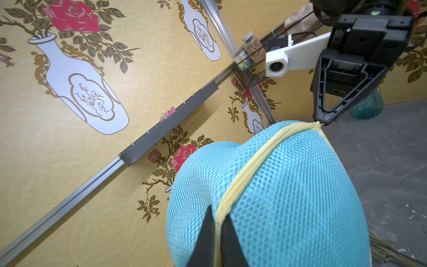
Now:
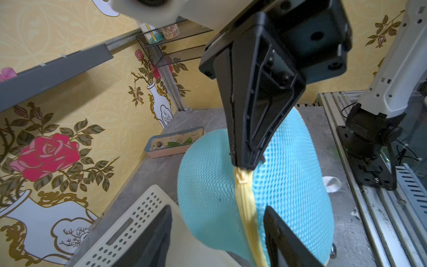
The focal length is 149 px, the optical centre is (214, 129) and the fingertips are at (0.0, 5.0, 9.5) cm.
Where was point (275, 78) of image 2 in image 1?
[349, 72]
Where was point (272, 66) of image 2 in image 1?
[340, 67]
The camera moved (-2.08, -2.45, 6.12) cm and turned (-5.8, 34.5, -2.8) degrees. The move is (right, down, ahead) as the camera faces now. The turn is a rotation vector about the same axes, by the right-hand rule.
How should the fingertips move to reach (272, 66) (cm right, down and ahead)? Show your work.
Match in image 1: (340, 67)
Lens distortion: small
Corrected for the turn = (340, 67) rotated by (5.8, -34.5, 2.8) degrees = (233, 69)
Disparity in x = 233 − 272 = -39 px
Pixels from centre = 233 − 214 = 19 px
Depth = (focal length × move right − pixels from centre × move ahead) / disparity = (149 × (-2.08) − 19 × 6.12) / (-39) = (-309.92 − 116.28) / (-39) = -426.2 / (-39) = 10.9 cm
Right of the camera ≈ 4.2 cm
Down from the camera ≈ -4.3 cm
From the fingertips = (right, down, depth) − fingertips = (4.2, -4.3, 10.9) − (0.0, 5.0, 9.5) = (4.2, -9.3, 1.4) cm
Between the fingers? no
